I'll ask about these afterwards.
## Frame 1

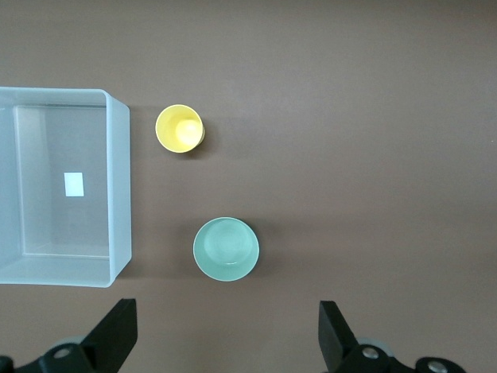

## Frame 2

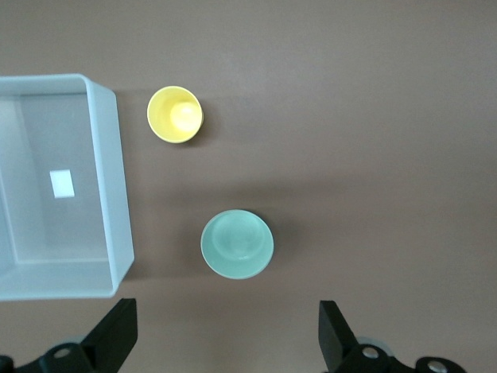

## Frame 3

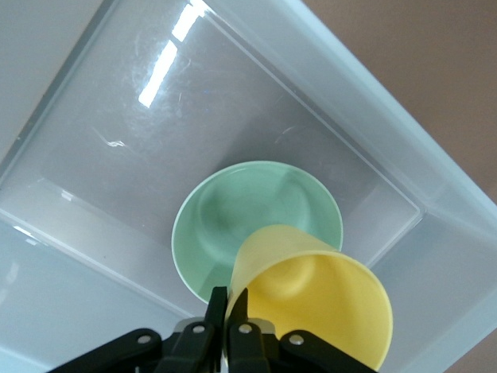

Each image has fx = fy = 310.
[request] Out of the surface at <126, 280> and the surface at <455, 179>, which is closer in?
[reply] surface at <455, 179>
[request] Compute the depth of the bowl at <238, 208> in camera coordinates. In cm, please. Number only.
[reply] 23.8
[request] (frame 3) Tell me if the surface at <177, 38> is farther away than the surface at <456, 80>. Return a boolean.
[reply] False
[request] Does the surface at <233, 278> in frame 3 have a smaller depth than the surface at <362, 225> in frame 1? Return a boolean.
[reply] True
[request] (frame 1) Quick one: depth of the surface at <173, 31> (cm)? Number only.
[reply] 56.5
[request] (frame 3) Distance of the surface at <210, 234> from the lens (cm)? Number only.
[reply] 24.3
